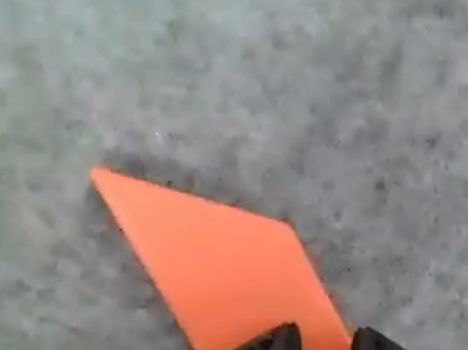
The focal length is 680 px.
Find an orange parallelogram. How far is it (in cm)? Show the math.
Position in the image: (230, 276)
Opposite edges: (177, 321), (301, 246)
Size in pixels = √((301 - 177)² + (321 - 246)²) = 145 px
True size ≈ 2.8 cm
Depth = focal length · true size / size in pixels = 680 · 2.8 / 145 = 13.1 cm
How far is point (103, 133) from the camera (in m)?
0.123
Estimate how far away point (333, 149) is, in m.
0.139
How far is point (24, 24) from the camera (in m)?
0.117
